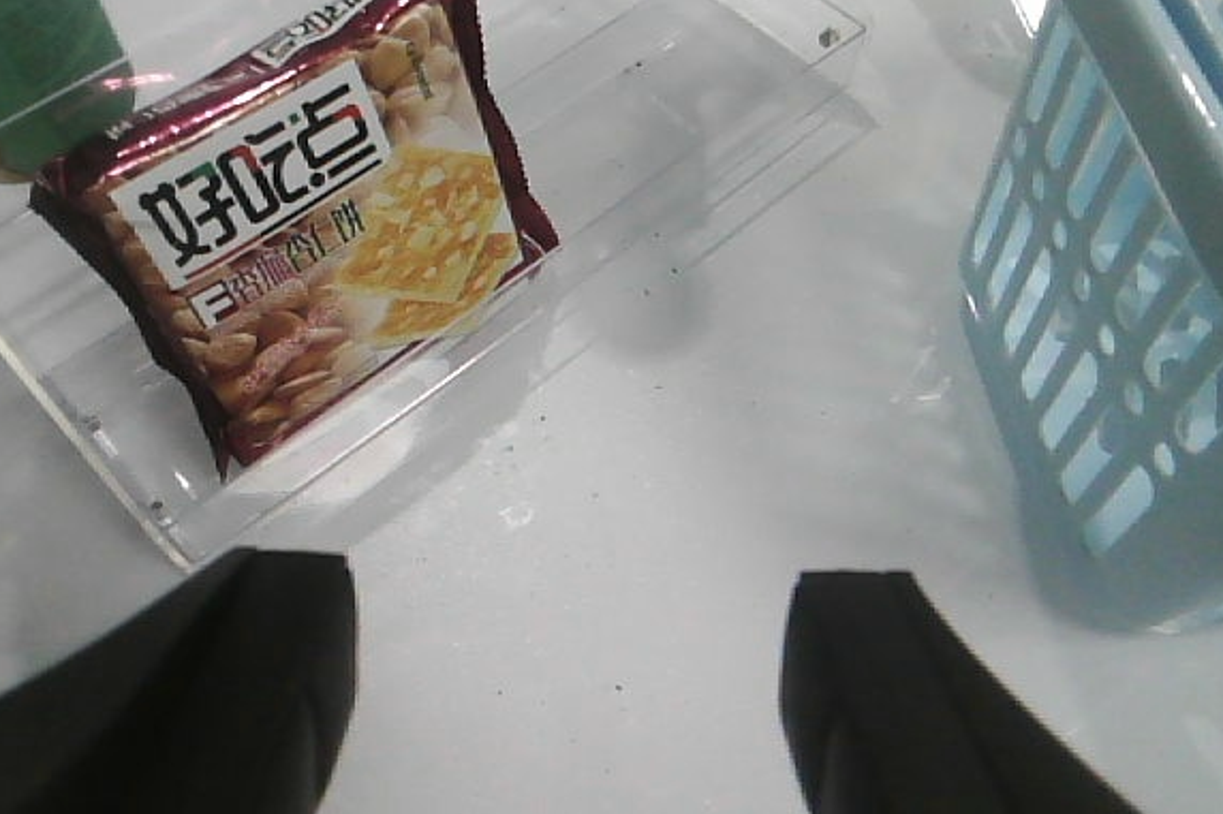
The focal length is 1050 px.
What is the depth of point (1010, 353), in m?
0.369
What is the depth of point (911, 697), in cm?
9.0
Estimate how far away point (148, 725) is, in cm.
8.2
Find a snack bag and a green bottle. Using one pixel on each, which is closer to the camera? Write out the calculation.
Snack bag: pixel (317, 212), depth ≈ 32.2 cm
Green bottle: pixel (5, 26), depth ≈ 27.3 cm
Comparison: 27.3 < 32.2
Answer: green bottle
